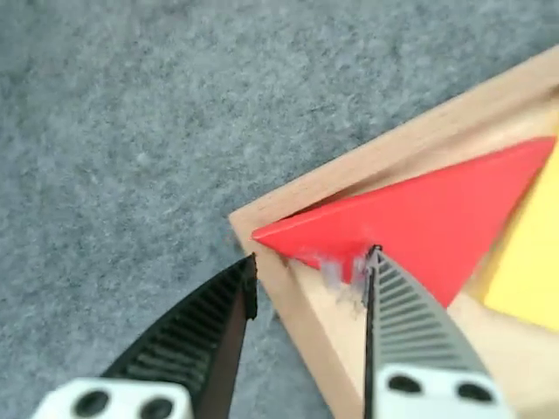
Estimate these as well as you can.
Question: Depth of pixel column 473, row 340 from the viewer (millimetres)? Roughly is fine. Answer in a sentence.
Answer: The depth of pixel column 473, row 340 is 137 mm.

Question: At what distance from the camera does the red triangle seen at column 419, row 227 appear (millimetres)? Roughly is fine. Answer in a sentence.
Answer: Looking through the camera, the red triangle seen at column 419, row 227 is about 123 mm away.

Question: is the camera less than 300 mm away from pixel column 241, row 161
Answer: Yes.

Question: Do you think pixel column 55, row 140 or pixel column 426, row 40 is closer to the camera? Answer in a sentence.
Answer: Of pixel column 55, row 140 and pixel column 426, row 40, the shallower in depth is pixel column 426, row 40.

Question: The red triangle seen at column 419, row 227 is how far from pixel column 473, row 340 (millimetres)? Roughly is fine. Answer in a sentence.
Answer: The segment joining pixel column 473, row 340 and the red triangle seen at column 419, row 227 has a length of 49 mm.

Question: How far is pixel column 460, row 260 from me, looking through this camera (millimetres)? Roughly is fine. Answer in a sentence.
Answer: In this image, the depth of pixel column 460, row 260 is roughly 125 mm.

